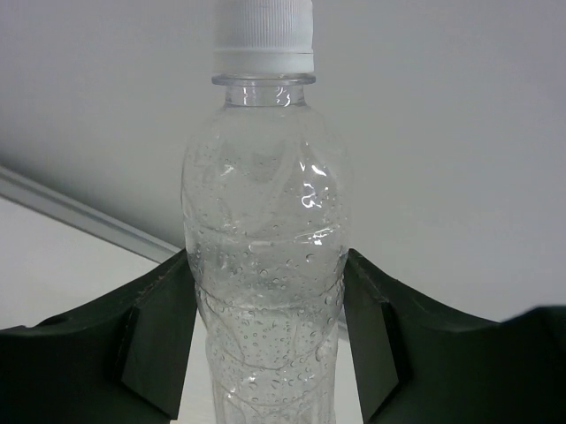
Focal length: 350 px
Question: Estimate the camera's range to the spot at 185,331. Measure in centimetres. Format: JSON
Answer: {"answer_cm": 12.1}

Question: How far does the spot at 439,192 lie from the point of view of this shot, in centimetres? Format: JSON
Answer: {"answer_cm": 47.6}

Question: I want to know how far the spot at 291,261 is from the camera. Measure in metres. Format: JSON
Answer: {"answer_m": 0.123}

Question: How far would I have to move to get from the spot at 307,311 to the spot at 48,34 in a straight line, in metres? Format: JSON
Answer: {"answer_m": 0.406}

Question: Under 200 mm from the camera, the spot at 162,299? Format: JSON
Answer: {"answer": true}

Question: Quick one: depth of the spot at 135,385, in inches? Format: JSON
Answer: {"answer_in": 3.2}

